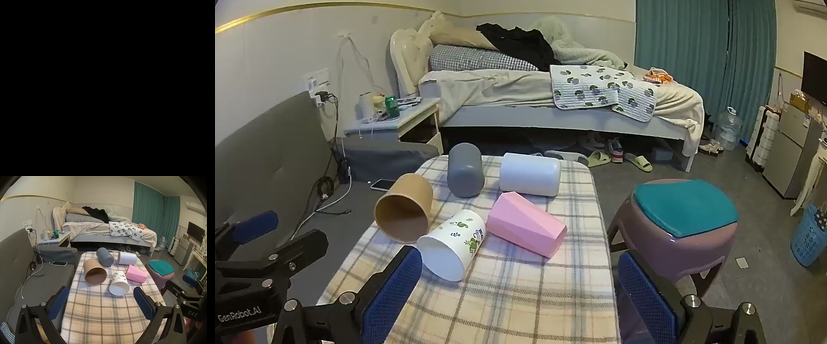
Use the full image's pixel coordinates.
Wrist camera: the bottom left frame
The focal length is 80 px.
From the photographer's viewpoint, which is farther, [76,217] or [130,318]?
[76,217]

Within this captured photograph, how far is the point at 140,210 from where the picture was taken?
2.250 metres

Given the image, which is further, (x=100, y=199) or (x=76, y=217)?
(x=100, y=199)

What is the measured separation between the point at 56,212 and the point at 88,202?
1625 mm

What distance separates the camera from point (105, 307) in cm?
24.3

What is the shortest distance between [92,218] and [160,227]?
10.502 ft

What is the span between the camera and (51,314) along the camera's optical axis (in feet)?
0.178

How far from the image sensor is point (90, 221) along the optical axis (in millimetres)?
1369

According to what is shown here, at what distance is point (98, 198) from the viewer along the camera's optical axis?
2023mm

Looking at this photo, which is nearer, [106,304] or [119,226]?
[106,304]

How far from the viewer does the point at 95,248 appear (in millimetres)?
1781

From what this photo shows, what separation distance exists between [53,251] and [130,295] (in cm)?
77.4

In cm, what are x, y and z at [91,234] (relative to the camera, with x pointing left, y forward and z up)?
(16.2, 136.0, 53.8)

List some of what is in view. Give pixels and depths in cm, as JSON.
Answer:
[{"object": "grey sofa", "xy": [39, 278], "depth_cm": 54.7}, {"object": "phone", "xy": [59, 263], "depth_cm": 73.7}, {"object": "plaid-covered table", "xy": [98, 313], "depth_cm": 22.3}, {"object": "grey cup", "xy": [105, 257], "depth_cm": 39.8}, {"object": "bed", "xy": [106, 230], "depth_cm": 135.4}, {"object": "plain white cup", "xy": [127, 258], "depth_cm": 41.5}]

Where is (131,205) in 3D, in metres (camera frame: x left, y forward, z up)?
(-1.112, 2.150, 2.172)

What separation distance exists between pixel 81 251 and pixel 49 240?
81.3 centimetres

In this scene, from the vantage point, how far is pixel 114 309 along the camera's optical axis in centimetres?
23.7

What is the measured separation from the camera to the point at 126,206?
86.12 inches
